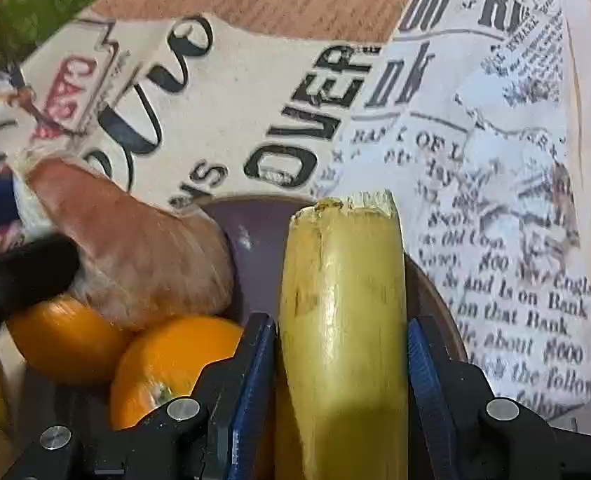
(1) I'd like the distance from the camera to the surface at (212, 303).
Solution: 16.2cm
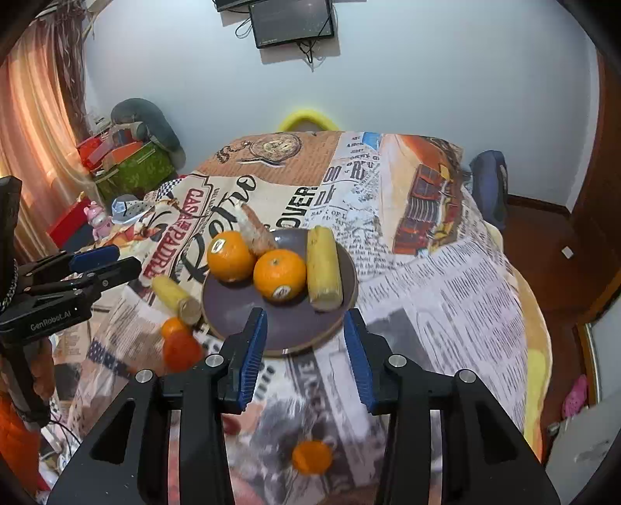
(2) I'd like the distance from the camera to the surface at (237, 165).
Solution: 52.5cm
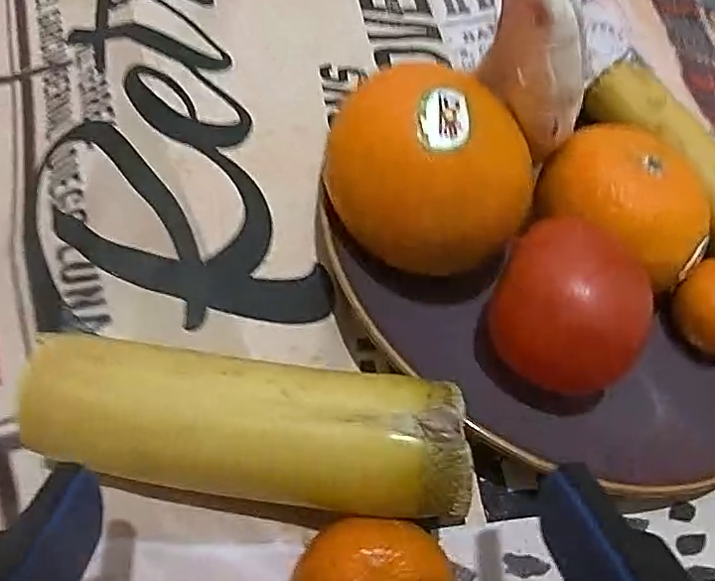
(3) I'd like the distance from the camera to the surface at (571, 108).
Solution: 17.8cm
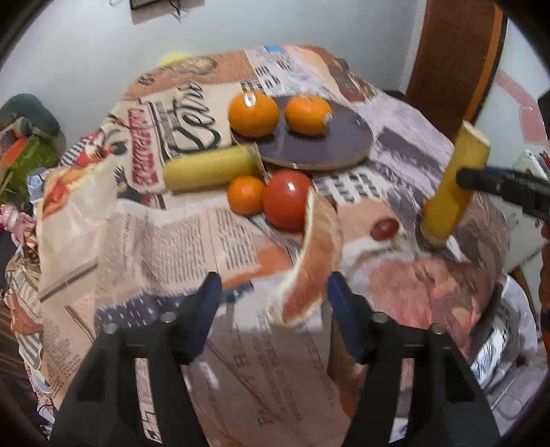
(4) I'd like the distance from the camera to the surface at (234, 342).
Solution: 12.9cm
